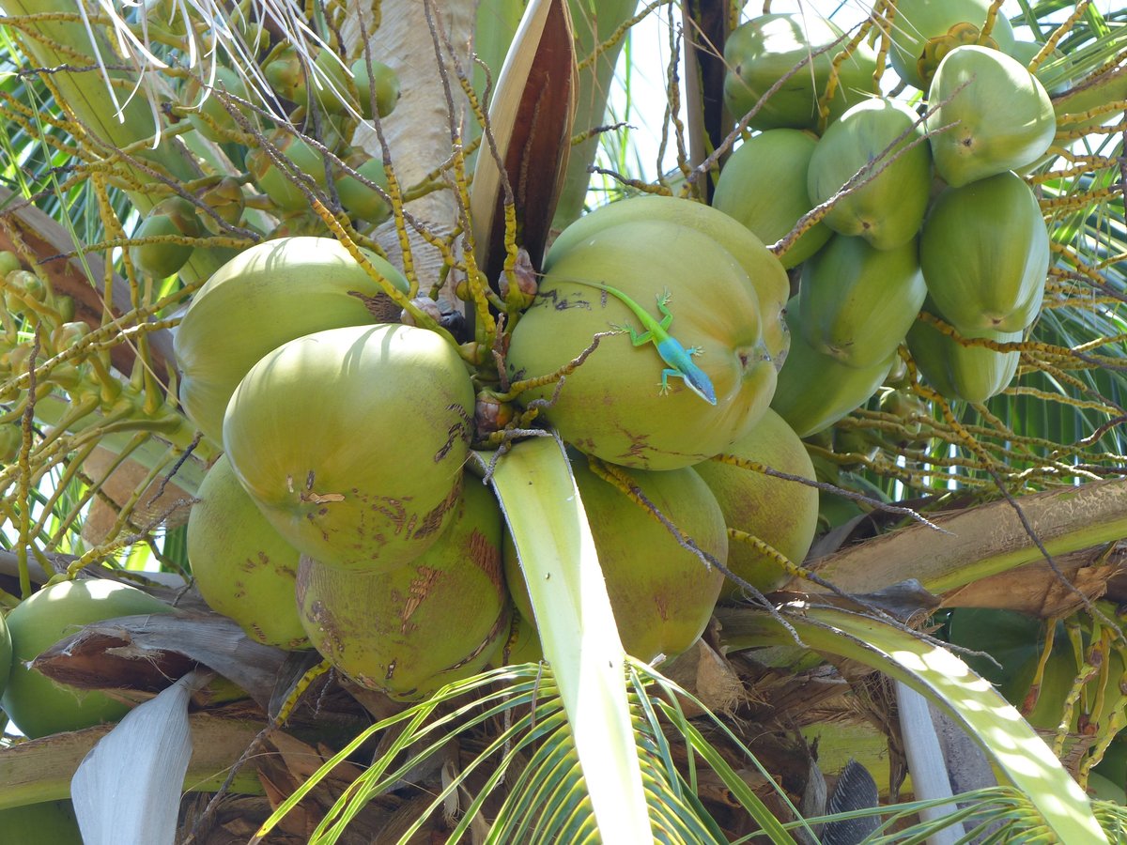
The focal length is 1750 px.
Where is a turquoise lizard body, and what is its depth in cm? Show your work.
Location: (661, 343)
Endpoints: (576, 278), (715, 404)
Size in the image = √((715 - 576)² + (404 - 278)²) = 188 px
Physical size ≈ 15.3 cm
Depth = focal length × physical size / size in the image = 1750 × 15.3 / 188 = 142.4 cm
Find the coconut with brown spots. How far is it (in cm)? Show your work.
Location: (637, 372)
Endpoints: (522, 317), (774, 372)
Size in the image = √((774 - 522)² + (372 - 317)²) = 258 px
Physical size ≈ 21.9 cm
Depth = focal length × physical size / size in the image = 1750 × 21.9 / 258 = 148.5 cm
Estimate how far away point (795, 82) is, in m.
1.867
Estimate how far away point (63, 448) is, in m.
1.851
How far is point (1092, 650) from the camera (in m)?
1.999
